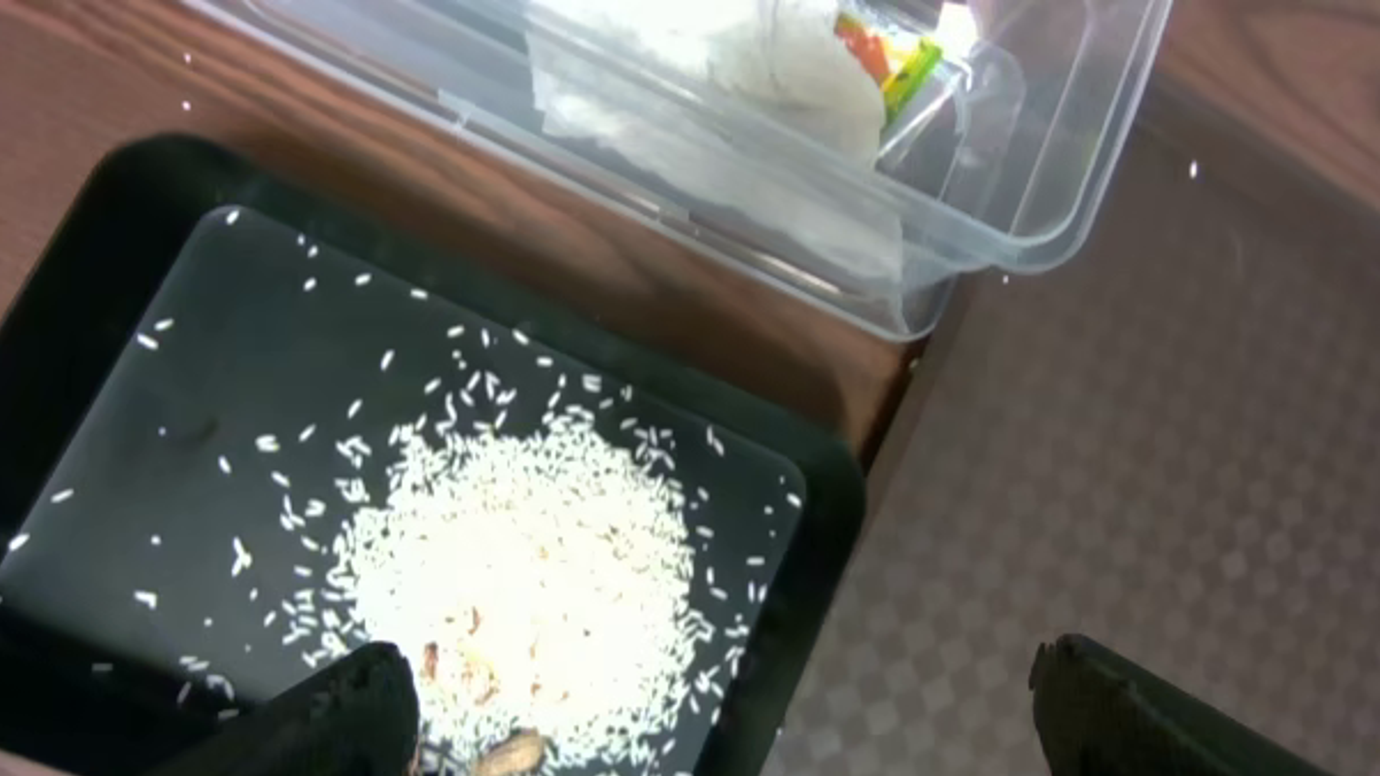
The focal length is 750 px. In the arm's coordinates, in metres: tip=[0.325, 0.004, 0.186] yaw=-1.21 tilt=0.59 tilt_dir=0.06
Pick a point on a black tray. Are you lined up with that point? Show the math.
Black tray: pixel (99, 724)
Going straight down, the gripper lands at: (615, 556)
Gap right in the picture ≈ -0.168 m
Gap up in the picture ≈ -0.054 m
Picture right, in the arm's axes = (cos(yaw), sin(yaw)) = (cos(-1.21), sin(-1.21)) = (0.353, -0.936)
Picture up, in the arm's axes = (-sin(yaw), cos(yaw)) = (0.936, 0.353)
Move = gap right × picture right + gap up × picture up = -0.168 × (0.353, -0.936) + (-0.054) × (0.936, 0.353) = (-0.110, 0.138) m
New position = tip + move = (0.325, 0.004) + (-0.110, 0.138) = (0.215, 0.142) m
Length of the move = √((-0.110)² + 0.138²) = 0.176 m
Lined up (within 0.02 m)? 0.176 ≥ 0.02, so no
